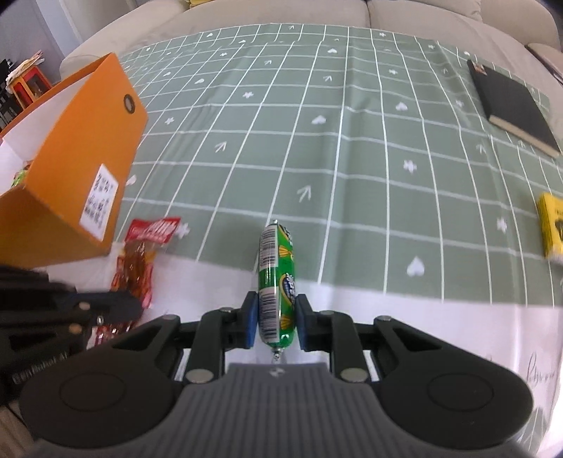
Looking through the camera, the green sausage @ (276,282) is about 5 inches away.
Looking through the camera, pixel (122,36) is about 23 inches away.
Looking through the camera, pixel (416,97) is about 10 inches away.
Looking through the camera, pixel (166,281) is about 8 inches away.
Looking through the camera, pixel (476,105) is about 10 inches away.
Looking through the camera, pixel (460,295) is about 6 inches away.
